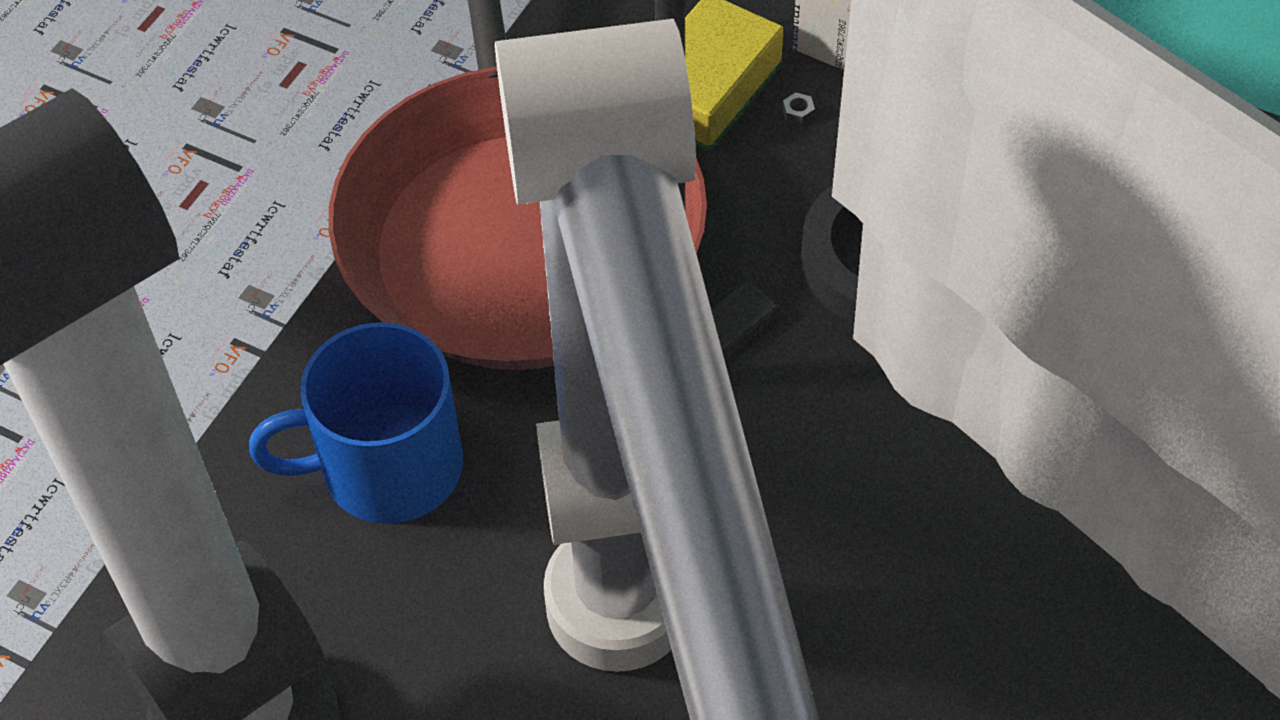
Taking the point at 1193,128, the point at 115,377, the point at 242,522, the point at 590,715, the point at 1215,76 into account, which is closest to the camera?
the point at 1193,128

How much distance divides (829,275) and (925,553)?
0.19 m

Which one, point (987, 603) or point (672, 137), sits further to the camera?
point (987, 603)

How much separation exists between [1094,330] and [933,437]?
0.37 m

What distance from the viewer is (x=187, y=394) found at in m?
2.01

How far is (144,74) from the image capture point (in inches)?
88.88

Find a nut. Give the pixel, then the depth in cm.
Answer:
(798,103), 136.3 cm

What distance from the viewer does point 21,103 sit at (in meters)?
2.24

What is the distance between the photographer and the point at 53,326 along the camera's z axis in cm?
74.4

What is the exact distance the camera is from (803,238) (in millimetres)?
1272

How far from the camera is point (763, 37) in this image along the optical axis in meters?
1.35

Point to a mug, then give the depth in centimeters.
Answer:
(374, 405), 122.6 centimeters

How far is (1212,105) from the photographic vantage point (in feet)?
2.37

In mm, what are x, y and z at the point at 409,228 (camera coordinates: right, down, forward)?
(-151, -86, 1308)

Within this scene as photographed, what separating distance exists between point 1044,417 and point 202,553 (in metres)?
0.40

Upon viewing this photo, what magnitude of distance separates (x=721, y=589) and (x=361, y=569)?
47.2 centimetres

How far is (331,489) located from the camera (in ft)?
3.89

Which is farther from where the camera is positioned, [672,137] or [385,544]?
[385,544]

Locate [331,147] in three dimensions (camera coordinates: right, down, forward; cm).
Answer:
(-33.9, -23.3, 219.1)
